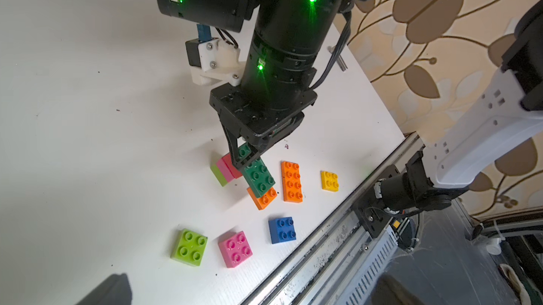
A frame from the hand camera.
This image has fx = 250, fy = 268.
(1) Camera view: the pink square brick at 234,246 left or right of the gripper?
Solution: left
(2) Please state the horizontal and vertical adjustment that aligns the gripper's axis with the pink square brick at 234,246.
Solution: left by 20mm and down by 160mm
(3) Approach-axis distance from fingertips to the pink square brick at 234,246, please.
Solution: 164mm
